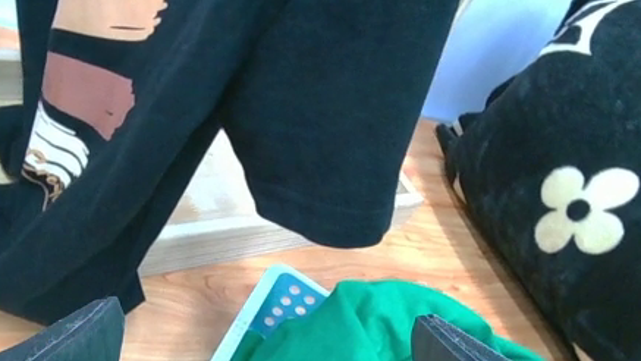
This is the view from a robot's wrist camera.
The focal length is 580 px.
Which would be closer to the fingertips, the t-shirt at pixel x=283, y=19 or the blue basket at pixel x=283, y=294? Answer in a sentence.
Relative to the fingertips, the closer of the t-shirt at pixel x=283, y=19 and the blue basket is the t-shirt.
